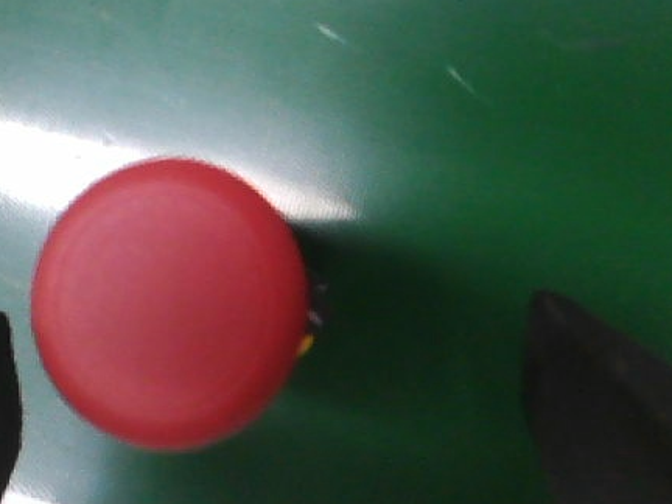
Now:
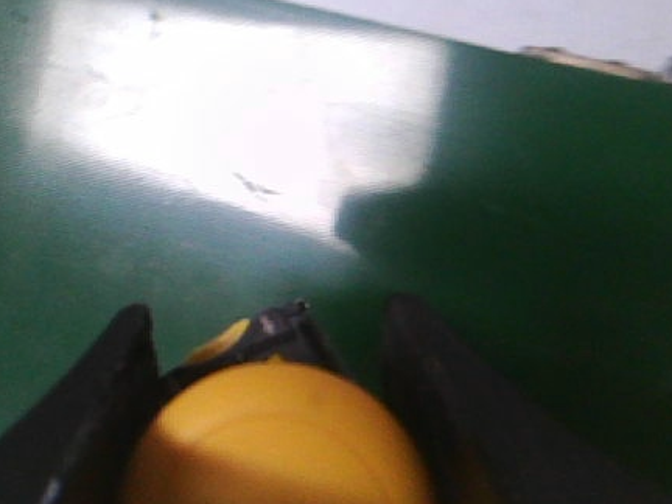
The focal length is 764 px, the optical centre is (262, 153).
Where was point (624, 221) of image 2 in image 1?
out of view
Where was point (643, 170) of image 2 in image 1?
out of view
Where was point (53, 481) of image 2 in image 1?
on the gripper
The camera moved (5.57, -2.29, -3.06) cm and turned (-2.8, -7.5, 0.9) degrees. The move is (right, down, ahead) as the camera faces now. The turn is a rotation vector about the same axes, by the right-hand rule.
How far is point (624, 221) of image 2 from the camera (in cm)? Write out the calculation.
Match in image 1: out of view, so can't triangulate
Estimated depth ≈ 18.6 cm
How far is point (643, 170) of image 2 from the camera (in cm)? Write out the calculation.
Match in image 1: out of view, so can't triangulate
Estimated depth ≈ 18.6 cm
